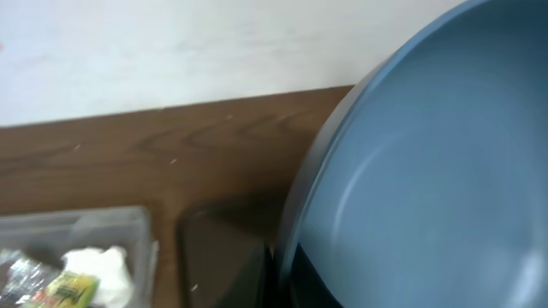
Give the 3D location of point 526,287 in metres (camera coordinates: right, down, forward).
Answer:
(0.146, 0.078, 0.162)

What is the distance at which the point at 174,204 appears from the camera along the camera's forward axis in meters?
0.479

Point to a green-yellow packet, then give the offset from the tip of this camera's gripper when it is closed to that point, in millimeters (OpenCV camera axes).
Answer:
(69, 287), offset (-279, 147, 278)

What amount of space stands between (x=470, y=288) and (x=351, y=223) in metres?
0.095

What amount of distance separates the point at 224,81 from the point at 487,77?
0.535 m

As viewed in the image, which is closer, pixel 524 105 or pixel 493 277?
pixel 524 105

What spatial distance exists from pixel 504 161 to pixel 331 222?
104 mm

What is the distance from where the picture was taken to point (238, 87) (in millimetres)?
624

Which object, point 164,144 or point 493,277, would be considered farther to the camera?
point 164,144

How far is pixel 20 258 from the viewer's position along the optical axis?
361 mm

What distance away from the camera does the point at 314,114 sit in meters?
0.646

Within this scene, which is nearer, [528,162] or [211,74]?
[528,162]

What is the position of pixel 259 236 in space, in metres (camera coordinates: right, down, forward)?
(-0.027, 0.136, 0.458)

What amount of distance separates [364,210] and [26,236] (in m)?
0.464

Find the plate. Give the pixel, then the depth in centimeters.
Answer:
[428,171], 13.0 centimeters

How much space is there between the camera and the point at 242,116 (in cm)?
61.8

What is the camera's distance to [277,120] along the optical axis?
622mm

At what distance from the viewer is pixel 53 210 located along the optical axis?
0.450 metres

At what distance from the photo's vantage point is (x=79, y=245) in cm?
40.2
